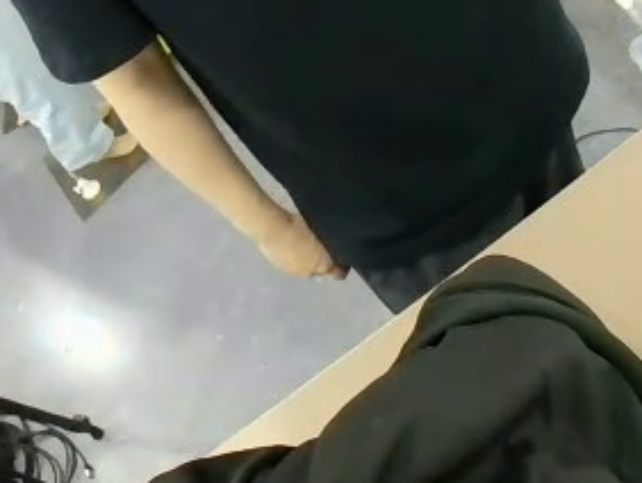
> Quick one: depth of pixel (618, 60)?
Seen from the camera, pixel (618, 60) lies at a depth of 6.0 feet.
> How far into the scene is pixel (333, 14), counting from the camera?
The scene depth at pixel (333, 14) is 2.1 feet.
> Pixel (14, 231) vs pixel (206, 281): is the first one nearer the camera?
no
